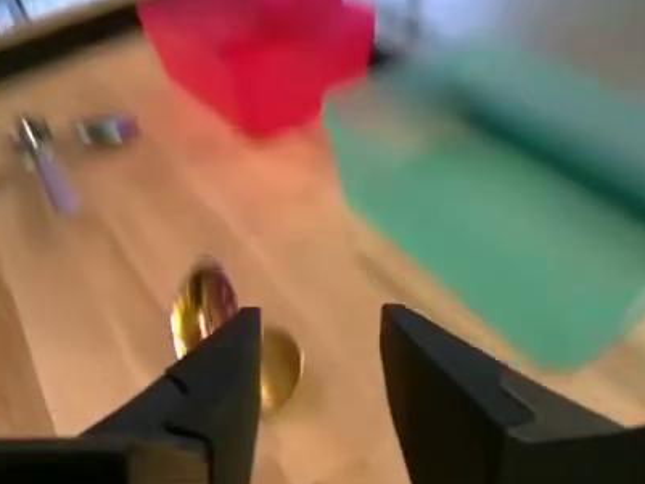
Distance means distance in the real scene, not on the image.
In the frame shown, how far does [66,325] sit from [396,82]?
9.38 inches

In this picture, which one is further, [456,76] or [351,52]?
[351,52]

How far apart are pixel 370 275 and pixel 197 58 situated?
208 millimetres

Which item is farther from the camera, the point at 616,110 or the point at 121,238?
the point at 121,238

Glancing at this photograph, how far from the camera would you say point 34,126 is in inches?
16.53

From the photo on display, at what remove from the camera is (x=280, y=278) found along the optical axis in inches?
11.68

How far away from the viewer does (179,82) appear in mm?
449

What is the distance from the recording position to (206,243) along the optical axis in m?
0.320

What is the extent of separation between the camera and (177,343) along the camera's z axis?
0.853ft

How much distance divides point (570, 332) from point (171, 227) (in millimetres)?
232

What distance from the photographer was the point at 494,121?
34.9 centimetres

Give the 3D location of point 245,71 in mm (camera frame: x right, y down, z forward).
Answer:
(-51, -111, 335)

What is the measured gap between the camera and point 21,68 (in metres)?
0.499

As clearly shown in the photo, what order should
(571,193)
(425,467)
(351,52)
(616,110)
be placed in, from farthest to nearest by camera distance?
(351,52), (571,193), (616,110), (425,467)

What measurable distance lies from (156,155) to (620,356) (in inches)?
12.60

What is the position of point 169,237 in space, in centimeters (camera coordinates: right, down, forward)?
(-9.8, -0.3, 32.7)

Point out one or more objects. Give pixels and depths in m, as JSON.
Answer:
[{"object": "gold spoon bowl", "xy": [208, 306], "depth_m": 0.257}]

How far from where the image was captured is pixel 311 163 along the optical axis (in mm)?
369
